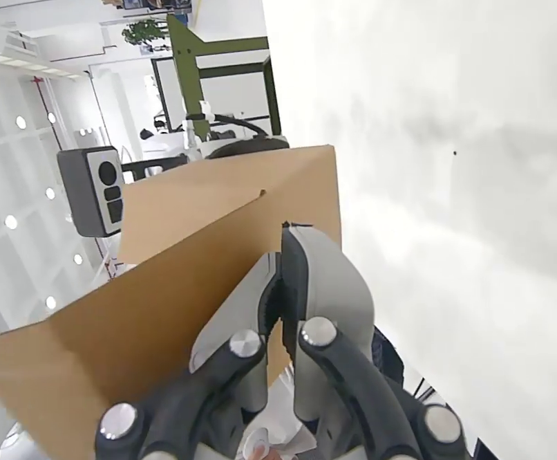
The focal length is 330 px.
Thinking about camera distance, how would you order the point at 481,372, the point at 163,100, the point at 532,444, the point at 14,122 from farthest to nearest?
the point at 14,122 > the point at 163,100 > the point at 481,372 > the point at 532,444

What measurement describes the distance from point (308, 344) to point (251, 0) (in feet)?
9.360

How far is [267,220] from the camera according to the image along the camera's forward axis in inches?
5.43

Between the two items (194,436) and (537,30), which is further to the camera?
(537,30)

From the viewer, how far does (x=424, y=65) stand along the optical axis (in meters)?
0.262

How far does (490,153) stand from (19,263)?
5.566 meters

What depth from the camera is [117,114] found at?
579.2cm

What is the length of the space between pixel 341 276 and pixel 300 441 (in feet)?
2.960

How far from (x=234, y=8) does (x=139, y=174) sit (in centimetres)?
309.9

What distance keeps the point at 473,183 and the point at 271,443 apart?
84.6 centimetres

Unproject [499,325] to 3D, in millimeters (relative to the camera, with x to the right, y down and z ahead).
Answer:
(177, 76, 247)

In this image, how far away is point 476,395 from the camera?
0.295m

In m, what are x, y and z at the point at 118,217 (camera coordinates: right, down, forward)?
(-0.126, -0.011, 0.266)

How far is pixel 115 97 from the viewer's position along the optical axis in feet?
18.696

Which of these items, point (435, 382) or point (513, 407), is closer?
point (513, 407)

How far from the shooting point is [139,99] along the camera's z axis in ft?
18.844

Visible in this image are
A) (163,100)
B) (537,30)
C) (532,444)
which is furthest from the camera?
(163,100)

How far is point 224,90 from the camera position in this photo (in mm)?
1113

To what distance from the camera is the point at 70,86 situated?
5.743m

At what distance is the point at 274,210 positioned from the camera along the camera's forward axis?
0.464ft

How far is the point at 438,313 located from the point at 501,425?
0.114m

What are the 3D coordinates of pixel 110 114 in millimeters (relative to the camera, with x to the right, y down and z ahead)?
(-2870, -1979, 5785)

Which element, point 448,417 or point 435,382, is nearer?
point 448,417
